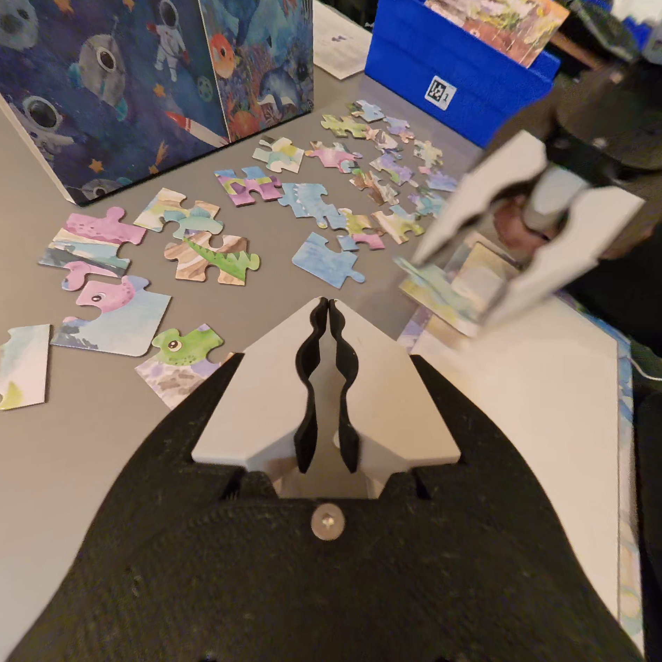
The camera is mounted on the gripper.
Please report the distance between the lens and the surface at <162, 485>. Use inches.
2.3 in
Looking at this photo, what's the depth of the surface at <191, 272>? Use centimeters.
19.9 cm
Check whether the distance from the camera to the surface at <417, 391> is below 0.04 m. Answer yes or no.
No
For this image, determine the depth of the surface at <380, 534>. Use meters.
0.049 m
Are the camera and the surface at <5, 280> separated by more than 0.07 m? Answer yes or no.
Yes
